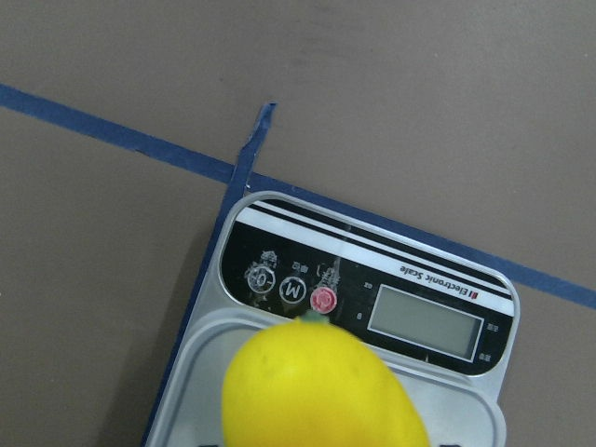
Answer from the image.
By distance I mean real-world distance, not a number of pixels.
### how far between the point at (550, 136) and the point at (41, 42)
26.1 cm

### how far between the point at (535, 366) and the point at (193, 286)
18.2 cm

### how far between the point at (419, 247) and the point at (373, 386)
7.1 cm

### Is the point at (535, 366) out past 10 cm from the camera?
yes

### closer one? the point at (373, 386) / the point at (543, 336)
the point at (373, 386)

### distance from camera to the point at (419, 247)?
19.9 cm

### Say the depth of the point at (193, 286).
20.1 cm

